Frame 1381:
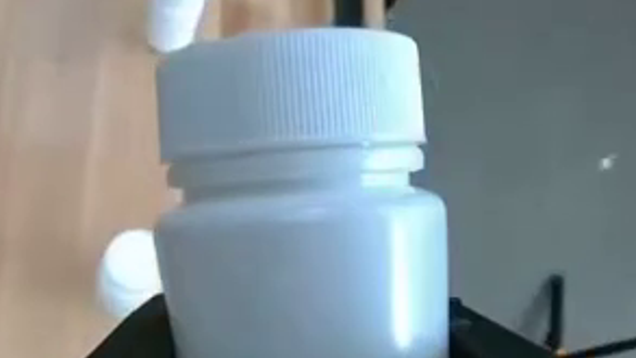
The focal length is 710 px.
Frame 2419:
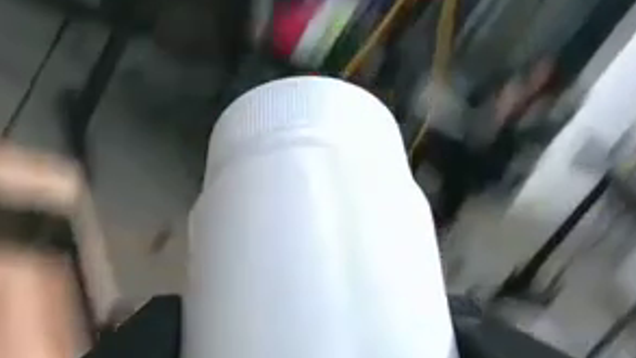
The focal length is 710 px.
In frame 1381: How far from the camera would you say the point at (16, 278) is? approx. 42.3 cm
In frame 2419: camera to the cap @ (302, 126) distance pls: approx. 10.4 cm
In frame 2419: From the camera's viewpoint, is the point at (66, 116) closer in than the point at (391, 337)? no
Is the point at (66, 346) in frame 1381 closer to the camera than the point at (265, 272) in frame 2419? no
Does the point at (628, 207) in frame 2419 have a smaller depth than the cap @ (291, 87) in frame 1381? no
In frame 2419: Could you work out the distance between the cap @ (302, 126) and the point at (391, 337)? approx. 3.7 cm
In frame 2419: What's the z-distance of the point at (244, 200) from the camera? approx. 9.4 cm
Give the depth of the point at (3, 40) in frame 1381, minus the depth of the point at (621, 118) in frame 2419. -357.0 cm
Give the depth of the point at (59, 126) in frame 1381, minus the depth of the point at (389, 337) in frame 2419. 39.4 cm
